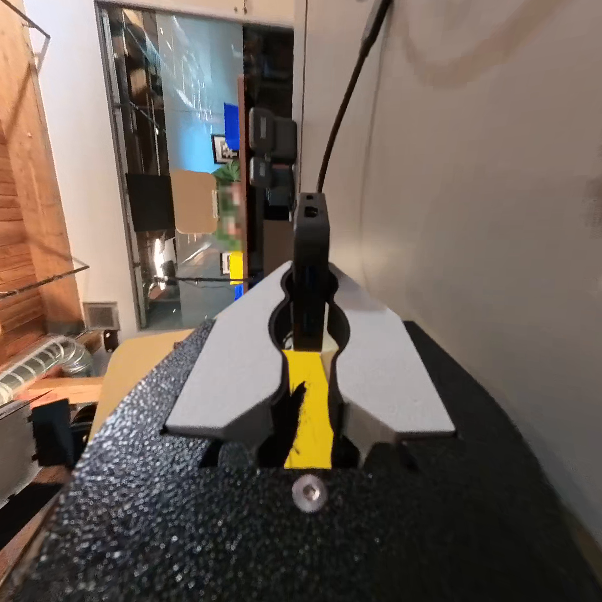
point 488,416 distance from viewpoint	6.6 cm
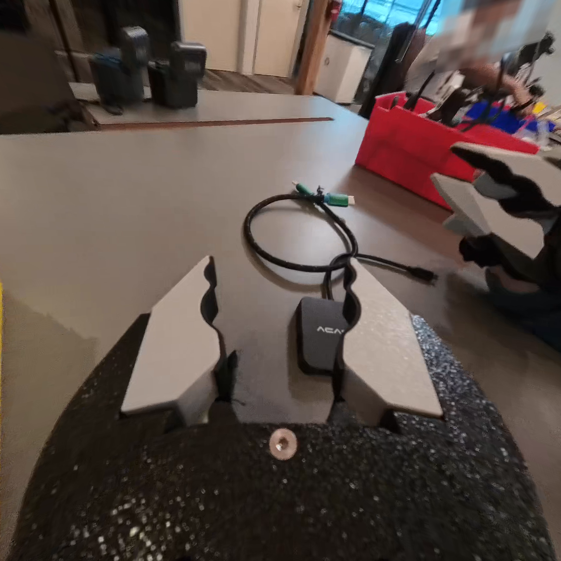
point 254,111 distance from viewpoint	51.7 cm
